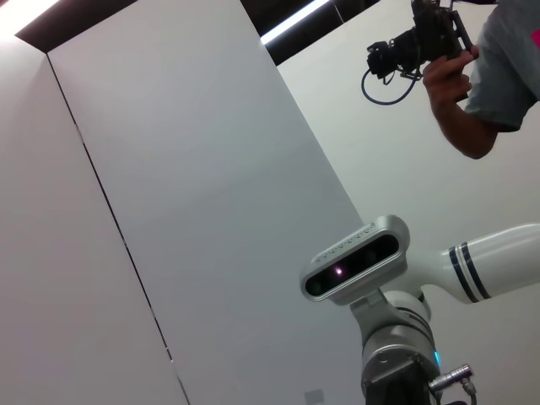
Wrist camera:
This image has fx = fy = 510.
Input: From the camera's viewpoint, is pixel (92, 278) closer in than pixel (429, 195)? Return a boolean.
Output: True
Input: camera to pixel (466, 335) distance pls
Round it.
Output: Roughly 178 centimetres.
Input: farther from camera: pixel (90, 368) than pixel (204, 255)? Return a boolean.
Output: False
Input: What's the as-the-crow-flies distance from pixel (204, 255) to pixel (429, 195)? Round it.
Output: Roughly 120 centimetres.
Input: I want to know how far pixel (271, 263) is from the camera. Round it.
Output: Roughly 90 centimetres.
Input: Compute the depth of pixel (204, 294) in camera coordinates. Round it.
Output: Roughly 92 centimetres.
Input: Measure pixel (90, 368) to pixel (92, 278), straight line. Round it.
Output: Roughly 15 centimetres.
